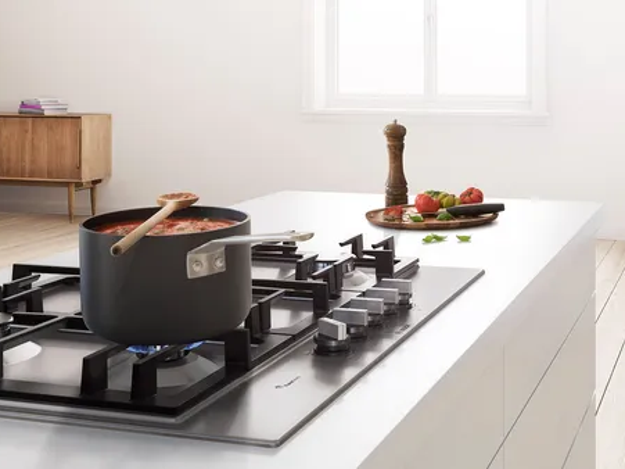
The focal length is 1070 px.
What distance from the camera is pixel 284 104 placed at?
23.8 feet

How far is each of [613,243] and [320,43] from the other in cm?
231

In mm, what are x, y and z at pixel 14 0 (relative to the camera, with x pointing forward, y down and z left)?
(7721, -1697, 2165)

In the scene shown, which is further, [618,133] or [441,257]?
[618,133]

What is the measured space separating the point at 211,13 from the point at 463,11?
173 cm

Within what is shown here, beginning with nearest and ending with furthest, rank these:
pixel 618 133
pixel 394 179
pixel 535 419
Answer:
pixel 535 419 → pixel 394 179 → pixel 618 133

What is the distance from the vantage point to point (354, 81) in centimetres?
720

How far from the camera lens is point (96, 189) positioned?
755cm

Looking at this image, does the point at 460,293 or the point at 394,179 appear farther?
the point at 394,179

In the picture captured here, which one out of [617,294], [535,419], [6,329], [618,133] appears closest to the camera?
[6,329]

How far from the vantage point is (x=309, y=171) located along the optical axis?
23.8 ft

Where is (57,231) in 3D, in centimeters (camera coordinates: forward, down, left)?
(693, -2, 166)

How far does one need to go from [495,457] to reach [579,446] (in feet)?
2.91

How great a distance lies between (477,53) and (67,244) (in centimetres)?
284

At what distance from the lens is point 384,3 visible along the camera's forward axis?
23.1ft

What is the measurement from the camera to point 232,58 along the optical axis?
733cm

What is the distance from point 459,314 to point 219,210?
1.19ft

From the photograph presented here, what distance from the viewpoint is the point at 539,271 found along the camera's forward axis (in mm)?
1548

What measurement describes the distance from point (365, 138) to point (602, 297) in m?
2.56

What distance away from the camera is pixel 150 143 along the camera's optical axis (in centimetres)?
755

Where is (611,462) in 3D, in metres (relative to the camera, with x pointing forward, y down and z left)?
(2.85, 0.60, -0.79)

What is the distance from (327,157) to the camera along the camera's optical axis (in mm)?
7199

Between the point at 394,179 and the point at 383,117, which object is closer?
the point at 394,179
